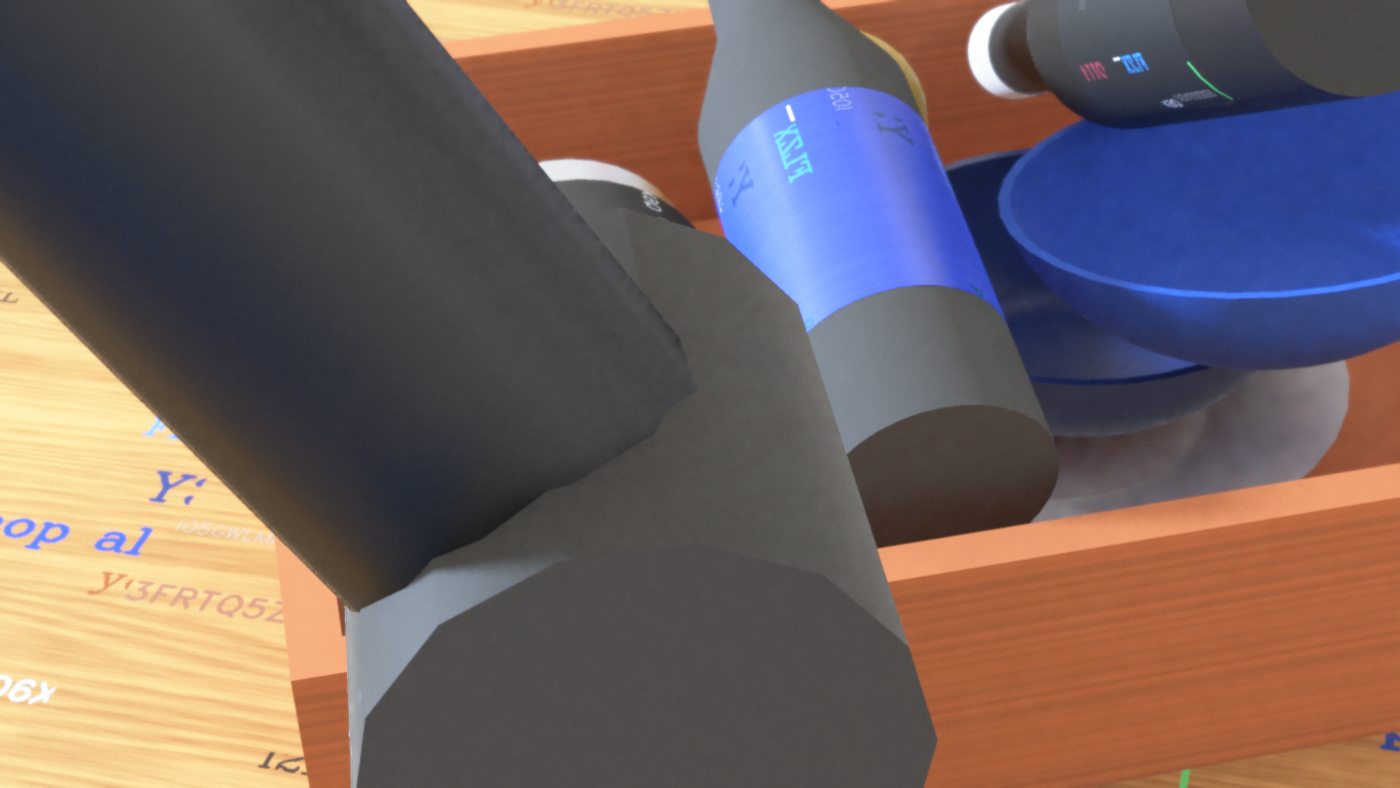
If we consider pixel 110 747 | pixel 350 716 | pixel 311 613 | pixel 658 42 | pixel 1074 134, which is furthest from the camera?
pixel 658 42

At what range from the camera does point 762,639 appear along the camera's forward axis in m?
0.340

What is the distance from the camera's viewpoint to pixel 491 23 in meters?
0.978

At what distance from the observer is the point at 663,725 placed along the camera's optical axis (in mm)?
346

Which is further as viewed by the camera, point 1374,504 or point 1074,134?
point 1074,134

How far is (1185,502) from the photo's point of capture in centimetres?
58.3

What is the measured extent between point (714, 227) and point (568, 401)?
0.500 m

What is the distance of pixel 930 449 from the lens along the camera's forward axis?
583 mm

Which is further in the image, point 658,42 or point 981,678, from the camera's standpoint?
point 658,42

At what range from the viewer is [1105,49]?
66.0 centimetres

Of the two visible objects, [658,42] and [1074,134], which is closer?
[1074,134]

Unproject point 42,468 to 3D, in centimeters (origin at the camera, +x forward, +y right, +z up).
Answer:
(74.3, -19.5, -2.2)

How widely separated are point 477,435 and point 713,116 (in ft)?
1.139

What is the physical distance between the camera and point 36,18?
29.0cm

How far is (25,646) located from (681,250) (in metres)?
0.342

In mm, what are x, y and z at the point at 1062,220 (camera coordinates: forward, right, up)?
(714, 103, 50)

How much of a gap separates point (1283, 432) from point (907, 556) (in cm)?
18.0

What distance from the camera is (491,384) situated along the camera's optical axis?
33.1 cm

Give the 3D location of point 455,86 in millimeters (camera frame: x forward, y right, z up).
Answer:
(334, -33, 41)

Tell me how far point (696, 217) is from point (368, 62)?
52.4cm

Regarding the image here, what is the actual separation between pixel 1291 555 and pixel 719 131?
0.189 metres

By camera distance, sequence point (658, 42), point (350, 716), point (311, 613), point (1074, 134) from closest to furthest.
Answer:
point (350, 716), point (311, 613), point (1074, 134), point (658, 42)

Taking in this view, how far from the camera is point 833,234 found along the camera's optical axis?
615 millimetres
